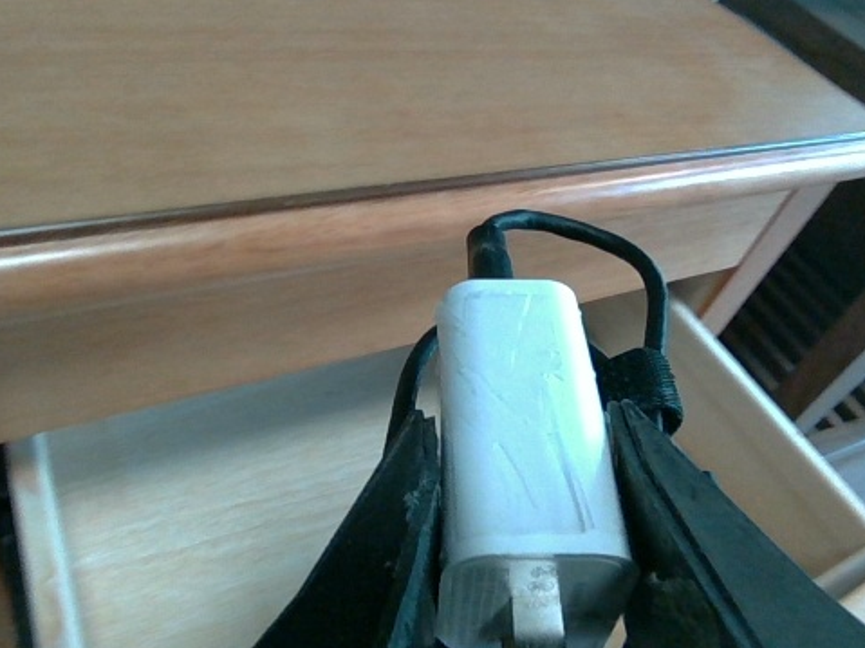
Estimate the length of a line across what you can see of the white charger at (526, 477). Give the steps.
Real span ≈ 2.0 cm
Endpoints: (445, 477), (613, 477)
Span in the image = 613 − 445 = 168 px
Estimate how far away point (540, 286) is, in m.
0.109
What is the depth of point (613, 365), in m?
0.120
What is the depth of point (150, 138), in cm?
21.1
